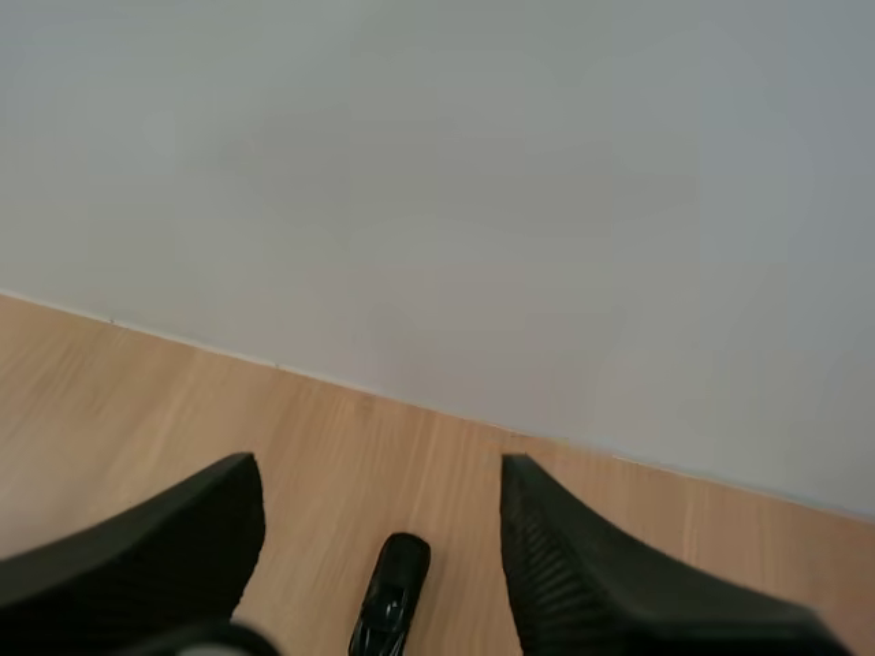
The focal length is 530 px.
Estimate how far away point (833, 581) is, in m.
0.297
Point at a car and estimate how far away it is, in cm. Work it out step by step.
Location: (380, 629)
Opposite edges: (367, 590), (415, 605)
Apparent span = √((415 − 367)² + (605 − 590)²) = 50 px
Real span ≈ 2.6 cm
Distance = focal length × real span ÷ apparent span = 530 × 2.6 ÷ 50 = 27.6 cm
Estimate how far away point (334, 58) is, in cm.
18.3
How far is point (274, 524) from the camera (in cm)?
31.0
